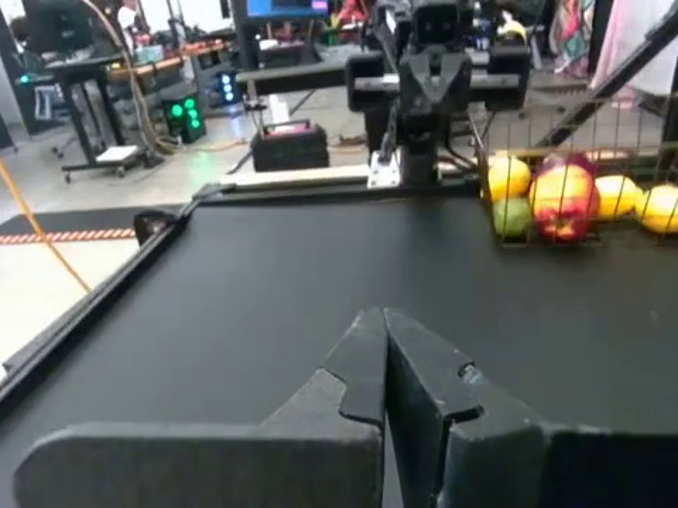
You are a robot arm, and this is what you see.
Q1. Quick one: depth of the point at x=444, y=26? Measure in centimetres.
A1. It's about 45.8 cm away.

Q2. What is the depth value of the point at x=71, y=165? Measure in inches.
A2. 158.1 in from the camera.

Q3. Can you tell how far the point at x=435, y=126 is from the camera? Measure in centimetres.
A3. Depth: 66.9 cm.

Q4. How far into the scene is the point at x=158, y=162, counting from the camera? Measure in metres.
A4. I'd estimate 3.884 m.

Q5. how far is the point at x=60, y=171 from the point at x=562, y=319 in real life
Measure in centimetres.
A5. 449.9 cm

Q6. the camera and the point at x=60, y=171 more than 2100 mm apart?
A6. Yes.

